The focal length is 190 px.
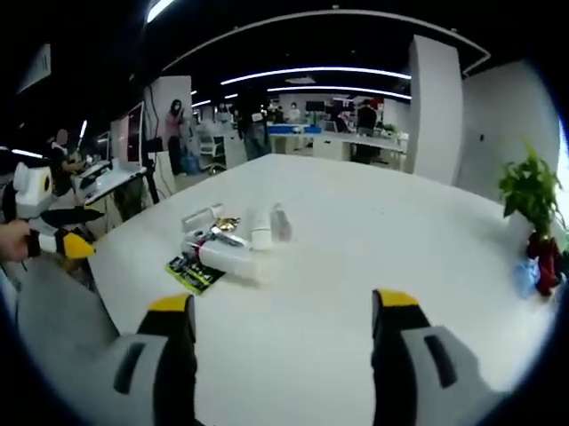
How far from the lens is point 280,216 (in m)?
0.42

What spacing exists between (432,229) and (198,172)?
363.6 cm

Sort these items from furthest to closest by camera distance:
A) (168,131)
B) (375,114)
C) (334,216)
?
(375,114)
(168,131)
(334,216)

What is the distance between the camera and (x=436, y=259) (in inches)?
11.69

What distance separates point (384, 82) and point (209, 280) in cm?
614.2

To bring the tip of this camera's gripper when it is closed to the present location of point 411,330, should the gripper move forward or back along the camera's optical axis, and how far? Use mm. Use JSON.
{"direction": "back", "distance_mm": 73}

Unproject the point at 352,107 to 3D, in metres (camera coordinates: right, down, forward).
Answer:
(1.791, -2.682, 4.019)

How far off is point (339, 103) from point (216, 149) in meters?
3.34

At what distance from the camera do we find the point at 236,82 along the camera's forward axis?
424.1 centimetres

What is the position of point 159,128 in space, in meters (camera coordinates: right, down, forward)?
(-2.894, -1.967, 3.348)

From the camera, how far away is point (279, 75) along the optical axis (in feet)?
14.84

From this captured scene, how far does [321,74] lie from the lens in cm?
443.0

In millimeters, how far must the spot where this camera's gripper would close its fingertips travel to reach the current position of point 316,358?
135

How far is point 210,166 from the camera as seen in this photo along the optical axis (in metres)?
3.35

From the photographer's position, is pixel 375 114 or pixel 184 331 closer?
pixel 184 331

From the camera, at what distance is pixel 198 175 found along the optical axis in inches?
126.57

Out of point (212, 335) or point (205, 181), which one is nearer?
point (212, 335)

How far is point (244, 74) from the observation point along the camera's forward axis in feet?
13.13

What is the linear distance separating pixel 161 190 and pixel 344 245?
2151mm

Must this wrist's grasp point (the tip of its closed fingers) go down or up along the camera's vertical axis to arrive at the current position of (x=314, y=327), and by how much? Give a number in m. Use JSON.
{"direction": "down", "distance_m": 0.101}

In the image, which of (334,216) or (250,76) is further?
(250,76)

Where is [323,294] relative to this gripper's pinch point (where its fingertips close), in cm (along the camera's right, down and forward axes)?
(5.1, 7.3, 13.7)

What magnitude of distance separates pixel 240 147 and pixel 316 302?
113.72 inches

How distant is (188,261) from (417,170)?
2.75 meters

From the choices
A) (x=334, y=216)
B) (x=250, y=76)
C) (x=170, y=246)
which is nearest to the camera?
(x=170, y=246)

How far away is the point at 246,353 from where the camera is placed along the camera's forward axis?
0.18m

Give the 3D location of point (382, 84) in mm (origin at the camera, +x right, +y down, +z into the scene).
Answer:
(2923, -3729, 3923)
